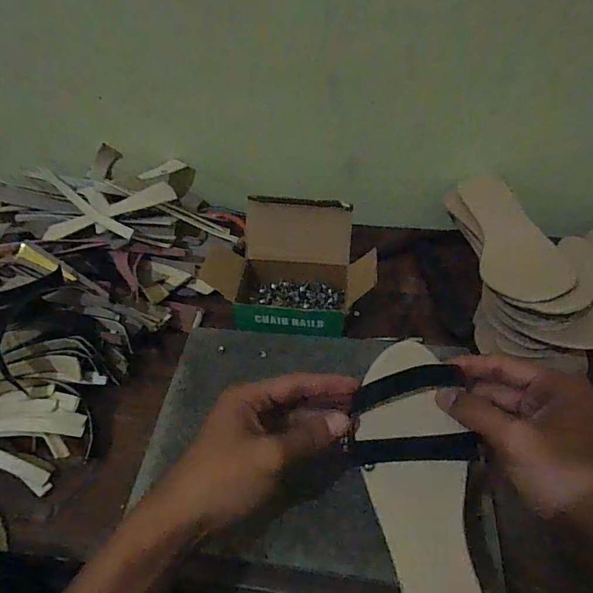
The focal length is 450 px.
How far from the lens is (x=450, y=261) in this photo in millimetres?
556

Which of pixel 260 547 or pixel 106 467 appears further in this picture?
pixel 106 467

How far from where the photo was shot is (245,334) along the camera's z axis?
1.606ft

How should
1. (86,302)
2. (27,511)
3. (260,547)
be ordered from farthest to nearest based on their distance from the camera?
(86,302)
(27,511)
(260,547)

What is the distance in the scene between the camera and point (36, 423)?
0.41 m

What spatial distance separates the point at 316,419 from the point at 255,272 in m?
0.28

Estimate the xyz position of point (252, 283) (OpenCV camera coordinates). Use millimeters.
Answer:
(-54, -15, 559)

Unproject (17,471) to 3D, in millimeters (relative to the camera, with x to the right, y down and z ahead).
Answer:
(-244, 154, 399)

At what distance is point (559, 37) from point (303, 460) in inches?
20.85

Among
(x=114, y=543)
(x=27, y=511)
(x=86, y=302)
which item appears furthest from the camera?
(x=86, y=302)

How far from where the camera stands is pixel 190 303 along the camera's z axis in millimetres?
522

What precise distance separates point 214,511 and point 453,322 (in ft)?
1.07

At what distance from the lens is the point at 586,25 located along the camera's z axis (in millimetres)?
495

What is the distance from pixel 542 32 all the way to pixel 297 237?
0.35 meters

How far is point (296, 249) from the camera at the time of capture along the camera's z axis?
0.52 metres

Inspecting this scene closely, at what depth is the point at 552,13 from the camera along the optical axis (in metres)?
0.49

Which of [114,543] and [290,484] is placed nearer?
[114,543]

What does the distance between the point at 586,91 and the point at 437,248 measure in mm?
243

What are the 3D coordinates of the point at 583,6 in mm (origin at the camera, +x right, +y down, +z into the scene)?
(306, -309, 484)

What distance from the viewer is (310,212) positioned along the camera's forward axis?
507 millimetres

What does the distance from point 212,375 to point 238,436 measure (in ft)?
0.55

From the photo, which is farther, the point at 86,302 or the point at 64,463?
the point at 86,302

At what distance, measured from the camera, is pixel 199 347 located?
1.562ft
